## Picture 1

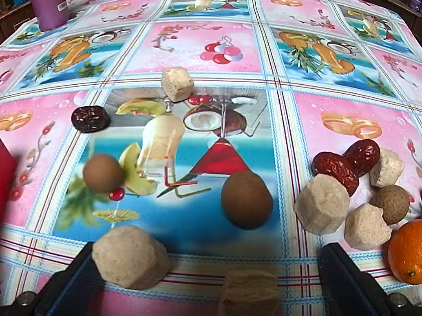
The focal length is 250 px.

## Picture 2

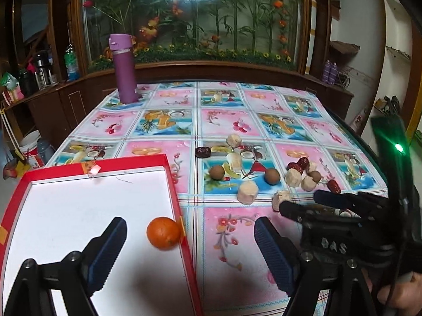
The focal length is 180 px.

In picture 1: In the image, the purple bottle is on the left.
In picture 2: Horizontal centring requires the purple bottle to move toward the right.
